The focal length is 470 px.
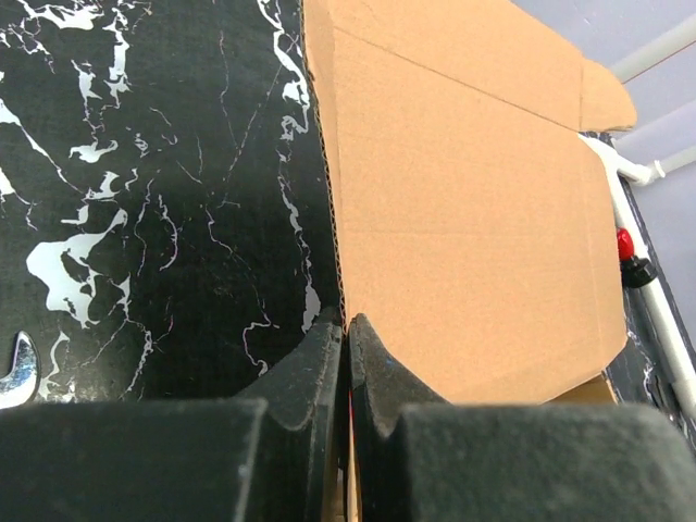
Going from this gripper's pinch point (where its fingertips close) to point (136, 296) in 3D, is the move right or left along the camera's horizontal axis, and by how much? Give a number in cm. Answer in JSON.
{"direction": "left", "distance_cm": 9.4}

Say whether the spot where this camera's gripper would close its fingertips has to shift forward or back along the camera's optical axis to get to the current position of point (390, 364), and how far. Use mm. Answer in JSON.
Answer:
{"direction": "back", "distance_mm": 52}

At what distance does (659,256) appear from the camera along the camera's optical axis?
791 millimetres

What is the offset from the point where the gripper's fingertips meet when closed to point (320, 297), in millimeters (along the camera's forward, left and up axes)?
(131, 15, -2)

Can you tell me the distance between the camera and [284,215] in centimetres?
28.4

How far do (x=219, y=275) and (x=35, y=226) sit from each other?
82 mm

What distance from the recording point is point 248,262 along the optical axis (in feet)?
0.839

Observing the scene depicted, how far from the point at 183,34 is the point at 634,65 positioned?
0.447 meters

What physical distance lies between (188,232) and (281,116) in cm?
11.5

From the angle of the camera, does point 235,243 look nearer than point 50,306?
No

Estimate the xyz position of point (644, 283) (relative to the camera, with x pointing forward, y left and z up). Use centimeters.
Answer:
(59.0, -37.8, -2.8)

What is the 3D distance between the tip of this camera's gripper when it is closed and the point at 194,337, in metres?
0.103

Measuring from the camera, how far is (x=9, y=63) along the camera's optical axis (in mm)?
213

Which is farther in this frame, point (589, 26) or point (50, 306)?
point (589, 26)

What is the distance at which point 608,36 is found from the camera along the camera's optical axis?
626 millimetres

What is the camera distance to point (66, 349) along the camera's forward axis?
0.613 ft

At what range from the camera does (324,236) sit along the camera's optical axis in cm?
30.0

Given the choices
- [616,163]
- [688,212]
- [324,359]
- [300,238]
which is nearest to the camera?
[324,359]

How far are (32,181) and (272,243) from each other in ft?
0.388

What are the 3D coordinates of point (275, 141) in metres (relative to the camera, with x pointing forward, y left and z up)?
(0.302, 0.046, 0.076)

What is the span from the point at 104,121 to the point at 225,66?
0.311ft

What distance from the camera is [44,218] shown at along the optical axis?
0.199m

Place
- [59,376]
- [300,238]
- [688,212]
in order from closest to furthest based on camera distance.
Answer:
[59,376] → [300,238] → [688,212]

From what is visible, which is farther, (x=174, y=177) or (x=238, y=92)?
(x=238, y=92)

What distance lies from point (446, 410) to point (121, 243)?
21.4cm

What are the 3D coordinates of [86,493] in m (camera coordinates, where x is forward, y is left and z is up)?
(0.030, 0.017, -0.015)

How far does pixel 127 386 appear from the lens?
0.642 feet
